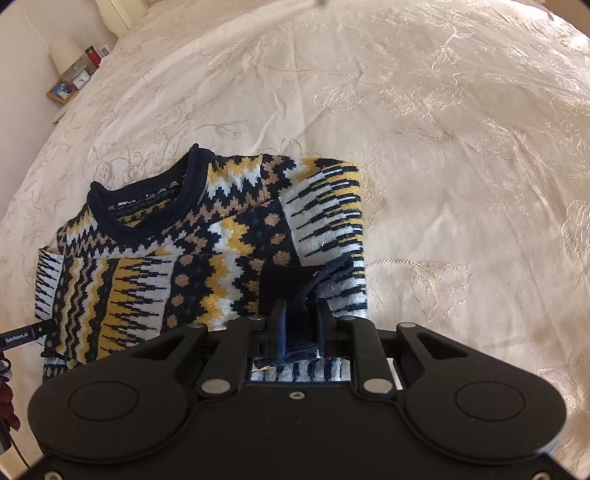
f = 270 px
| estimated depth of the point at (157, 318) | 207 mm |
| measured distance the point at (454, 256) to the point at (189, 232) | 224 mm |
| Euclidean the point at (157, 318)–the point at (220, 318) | 65 mm |
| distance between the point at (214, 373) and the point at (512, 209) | 212 mm |
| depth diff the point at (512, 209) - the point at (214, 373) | 97 mm |
